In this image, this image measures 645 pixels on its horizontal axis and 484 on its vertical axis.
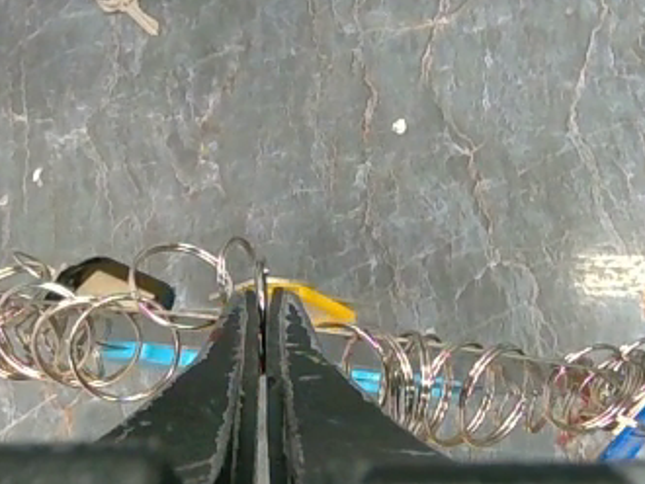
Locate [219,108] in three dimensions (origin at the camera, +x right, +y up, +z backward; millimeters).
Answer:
(-53, 69, -392)

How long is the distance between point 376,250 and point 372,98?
2.97 inches

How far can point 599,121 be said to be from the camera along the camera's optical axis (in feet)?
1.102

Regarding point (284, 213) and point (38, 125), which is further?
point (38, 125)

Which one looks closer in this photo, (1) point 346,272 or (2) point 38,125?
(1) point 346,272

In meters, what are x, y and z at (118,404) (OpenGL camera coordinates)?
(-0.099, -0.079, -0.368)

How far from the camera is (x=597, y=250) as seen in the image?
1.060 ft

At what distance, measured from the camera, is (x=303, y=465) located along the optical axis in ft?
0.238

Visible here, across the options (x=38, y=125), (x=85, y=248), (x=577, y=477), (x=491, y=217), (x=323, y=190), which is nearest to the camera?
(x=577, y=477)

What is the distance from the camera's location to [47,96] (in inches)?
16.84

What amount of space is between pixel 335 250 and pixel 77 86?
18.4cm

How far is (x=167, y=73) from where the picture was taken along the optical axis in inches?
16.02

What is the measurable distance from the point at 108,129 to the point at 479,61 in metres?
0.197

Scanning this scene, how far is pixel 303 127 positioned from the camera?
37.5cm

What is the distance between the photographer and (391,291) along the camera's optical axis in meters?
0.343

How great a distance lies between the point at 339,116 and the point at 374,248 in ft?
0.227

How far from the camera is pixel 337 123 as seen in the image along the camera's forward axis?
1.217ft

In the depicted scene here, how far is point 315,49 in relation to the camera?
0.384 m

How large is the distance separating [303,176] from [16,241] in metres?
0.166

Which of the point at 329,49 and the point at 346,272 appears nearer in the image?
the point at 346,272

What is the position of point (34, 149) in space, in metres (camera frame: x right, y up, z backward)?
(-0.163, 0.052, -0.421)

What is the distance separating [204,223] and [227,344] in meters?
0.268

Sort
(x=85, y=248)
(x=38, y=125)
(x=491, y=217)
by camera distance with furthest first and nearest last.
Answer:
(x=38, y=125) → (x=85, y=248) → (x=491, y=217)
